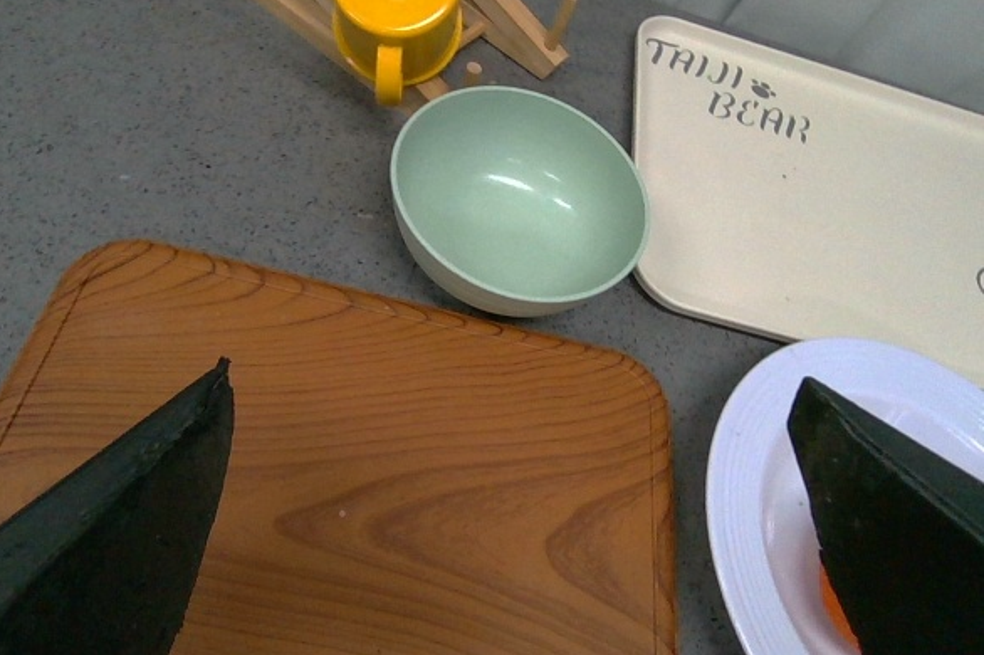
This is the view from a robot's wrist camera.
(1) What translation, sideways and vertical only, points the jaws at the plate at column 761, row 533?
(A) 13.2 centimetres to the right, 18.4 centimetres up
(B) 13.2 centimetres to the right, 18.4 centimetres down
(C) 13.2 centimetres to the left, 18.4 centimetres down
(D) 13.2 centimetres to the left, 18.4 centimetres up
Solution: B
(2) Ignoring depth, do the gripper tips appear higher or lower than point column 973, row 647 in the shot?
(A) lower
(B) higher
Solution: B
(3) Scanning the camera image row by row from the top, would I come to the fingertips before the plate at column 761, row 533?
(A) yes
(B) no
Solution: A
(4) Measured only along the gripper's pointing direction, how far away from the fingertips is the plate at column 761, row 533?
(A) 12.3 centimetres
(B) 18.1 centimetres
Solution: A
